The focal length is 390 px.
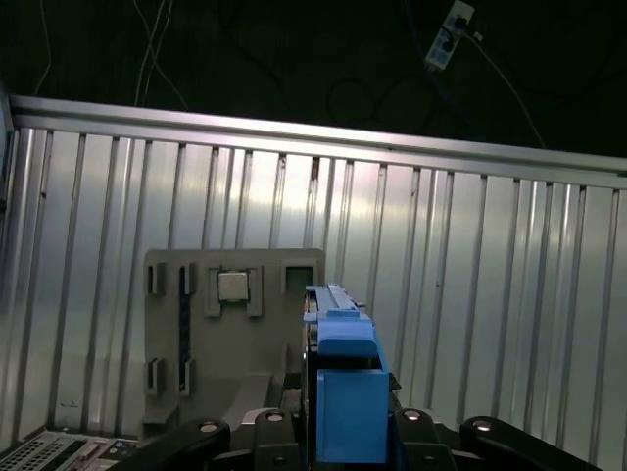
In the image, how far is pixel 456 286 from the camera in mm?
459

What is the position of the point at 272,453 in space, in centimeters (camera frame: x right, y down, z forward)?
(-0.9, 5.0, 9.1)

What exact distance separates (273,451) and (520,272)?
44.8 cm

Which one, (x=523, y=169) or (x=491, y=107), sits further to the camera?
(x=491, y=107)

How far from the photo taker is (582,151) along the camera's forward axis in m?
1.321

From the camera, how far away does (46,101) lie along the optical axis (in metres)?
0.461

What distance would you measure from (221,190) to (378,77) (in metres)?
1.035

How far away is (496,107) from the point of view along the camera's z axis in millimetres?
1314

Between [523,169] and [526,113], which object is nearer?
[523,169]

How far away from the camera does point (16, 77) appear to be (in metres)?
1.317

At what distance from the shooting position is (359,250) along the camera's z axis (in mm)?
460

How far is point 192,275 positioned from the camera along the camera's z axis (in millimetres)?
440

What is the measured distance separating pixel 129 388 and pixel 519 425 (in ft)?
1.516

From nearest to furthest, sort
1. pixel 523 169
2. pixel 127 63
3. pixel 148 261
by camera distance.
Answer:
pixel 148 261 → pixel 523 169 → pixel 127 63

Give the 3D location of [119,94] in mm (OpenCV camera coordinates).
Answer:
(-653, -493, 1310)

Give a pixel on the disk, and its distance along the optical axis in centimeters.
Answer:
[342, 392], 11.2 centimeters

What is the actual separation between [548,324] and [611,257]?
0.111 meters

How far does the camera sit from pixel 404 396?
1.492ft
